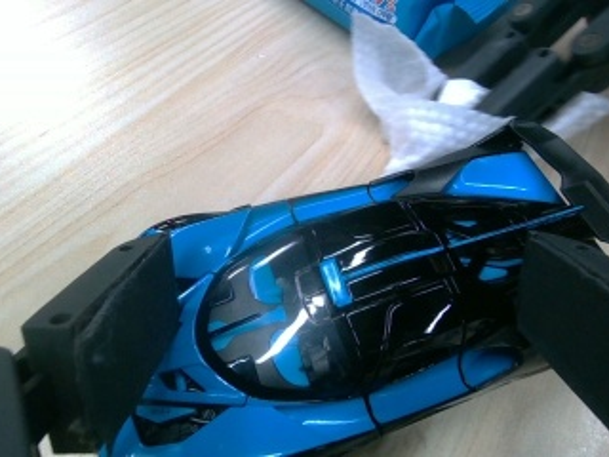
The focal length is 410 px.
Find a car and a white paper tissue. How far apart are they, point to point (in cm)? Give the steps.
Car: at (347, 284), depth ~ 9.3 cm
White paper tissue: at (423, 103), depth ~ 14.1 cm
Gap across the image ~ 6.3 cm
Depth gap = 14.1 - 9.3 = 4.8 cm
Straight-line distance = sqrt(gap across the image**2 + depth gap**2) = sqrt(6.3**2 + 4.8**2) = 7.9 cm
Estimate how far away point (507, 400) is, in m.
0.12
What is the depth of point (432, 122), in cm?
13.9
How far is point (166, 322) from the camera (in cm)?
8.4
